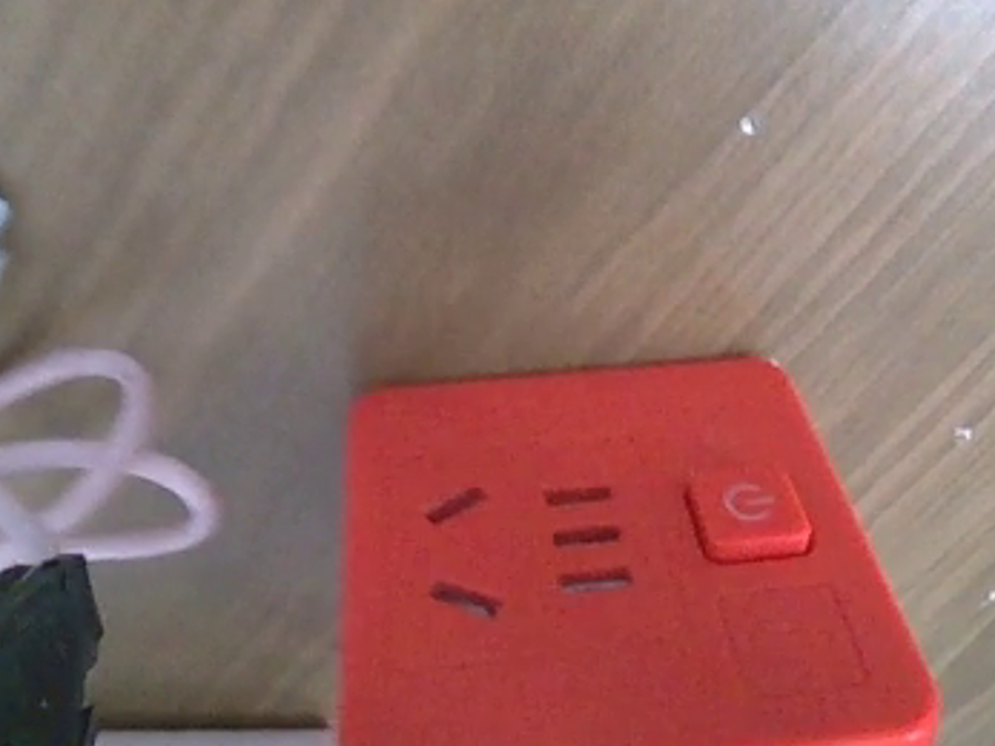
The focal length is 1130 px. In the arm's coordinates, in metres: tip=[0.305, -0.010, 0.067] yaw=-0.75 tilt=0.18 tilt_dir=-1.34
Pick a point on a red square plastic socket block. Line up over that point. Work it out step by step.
Red square plastic socket block: at (635, 669)
Spot straight below the gripper: (534, 266)
Gap right in the image ≈ 0.004 m
Gap up in the image ≈ -0.018 m
Image right, in the arm's axes = (cos(yaw), sin(yaw)) = (cos(-0.75), sin(-0.75)) = (0.732, -0.682)
Image up, in the arm's axes = (-sin(yaw), cos(yaw)) = (0.682, 0.732)
Move = gap right × image right + gap up × image up = 0.004 × (0.732, -0.682) + (-0.018) × (0.682, 0.732) = (-0.009, -0.016) m
Target = tip + move = (0.305, -0.010) + (-0.009, -0.016) = (0.296, -0.026) m
Distance to move = √((-0.009)² + (-0.016)²) = 0.018 m
Lined up before the move (within 0.02 m)? 0.018 < 0.02, so yes
